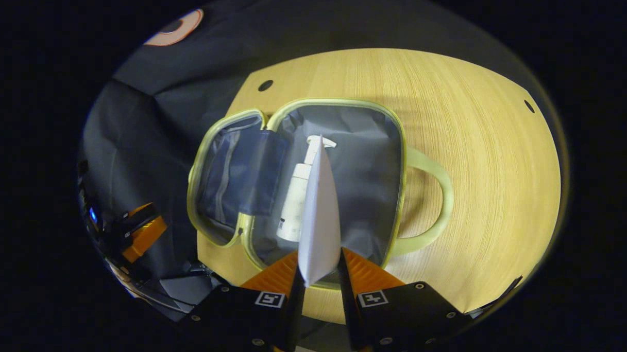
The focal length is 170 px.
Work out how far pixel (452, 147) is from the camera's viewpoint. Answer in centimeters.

21.3 centimeters

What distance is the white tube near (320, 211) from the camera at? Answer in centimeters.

10.3 centimeters

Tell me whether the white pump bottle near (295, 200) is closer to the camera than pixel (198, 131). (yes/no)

yes

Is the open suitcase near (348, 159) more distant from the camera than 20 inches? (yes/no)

no

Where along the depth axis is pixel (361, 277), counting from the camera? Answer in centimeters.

8.5 centimeters

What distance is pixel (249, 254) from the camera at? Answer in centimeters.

21.4 centimeters

